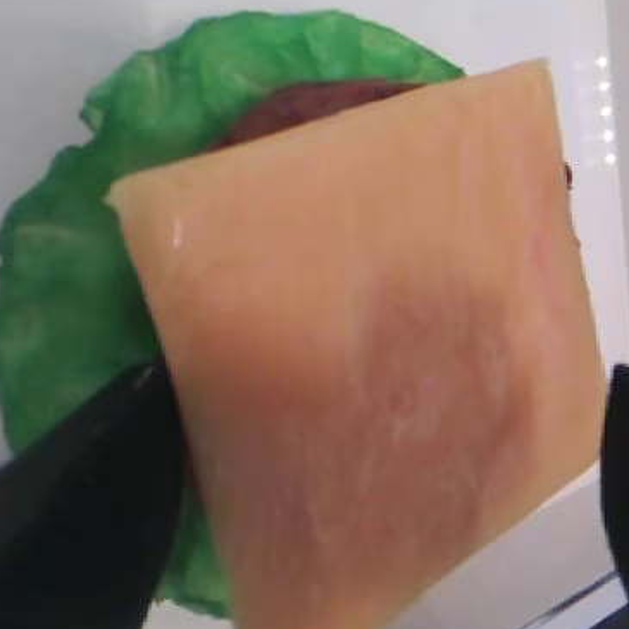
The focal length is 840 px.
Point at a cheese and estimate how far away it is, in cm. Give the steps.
Location: (371, 397)
Edges: (324, 119), (454, 568)
Span in pixels = sqrt((454 - 324)**2 + (568 - 119)**2) = 467 px
Physical span ~ 8.1 cm
Depth = focal length * physical span / span in pixels = 840 * 8.1 / 467 = 14.6 cm
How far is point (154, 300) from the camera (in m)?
0.120
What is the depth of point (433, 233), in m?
0.144
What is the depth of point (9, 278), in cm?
13.4
